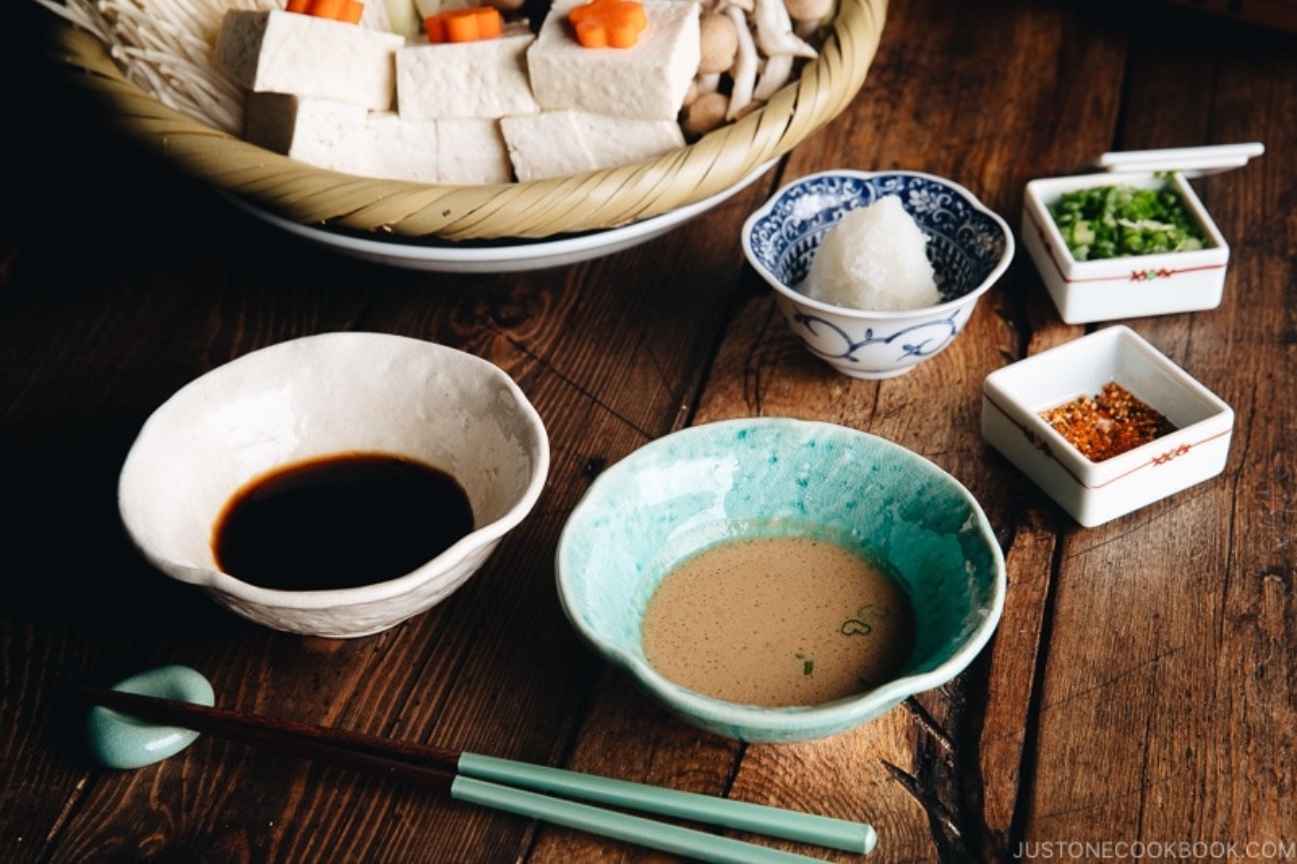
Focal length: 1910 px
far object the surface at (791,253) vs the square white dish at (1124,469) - the surface at (791,253)
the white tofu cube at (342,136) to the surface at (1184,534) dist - 0.305 m
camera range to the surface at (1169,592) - 0.563 m
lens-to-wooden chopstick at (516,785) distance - 0.514 m
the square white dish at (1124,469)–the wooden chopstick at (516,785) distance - 0.205 m
